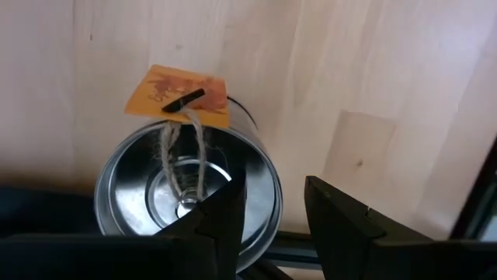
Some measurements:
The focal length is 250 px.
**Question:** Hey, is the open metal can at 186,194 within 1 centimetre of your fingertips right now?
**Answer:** No.

